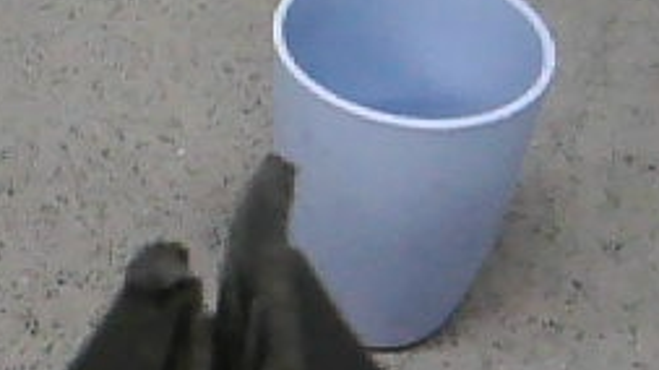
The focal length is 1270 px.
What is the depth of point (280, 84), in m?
0.353
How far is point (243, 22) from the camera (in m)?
0.540
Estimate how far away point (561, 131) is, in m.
0.491
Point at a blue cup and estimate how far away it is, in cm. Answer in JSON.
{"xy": [415, 76], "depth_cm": 41.0}
